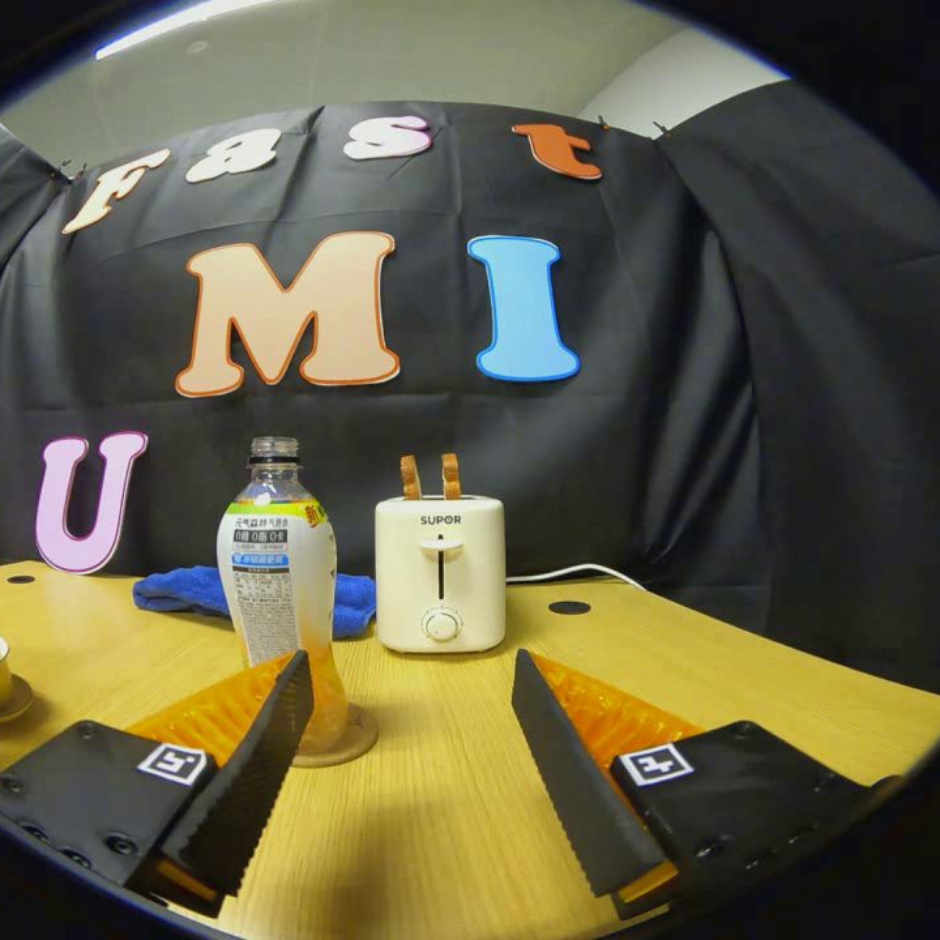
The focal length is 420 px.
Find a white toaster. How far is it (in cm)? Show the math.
Pixel: (436, 533)
Edges: (375, 573), (504, 573)
Size in pixels = 504 - 375 = 129 px
Real size ≈ 12.7 cm
Distance from the camera = focal length * real size / size in pixels = 420 * 12.7 / 129 = 41.3 cm
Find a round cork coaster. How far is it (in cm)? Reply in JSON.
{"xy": [360, 733], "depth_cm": 24.6}
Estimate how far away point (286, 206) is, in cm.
64.9
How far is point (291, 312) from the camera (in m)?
0.653
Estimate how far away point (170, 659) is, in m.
0.336
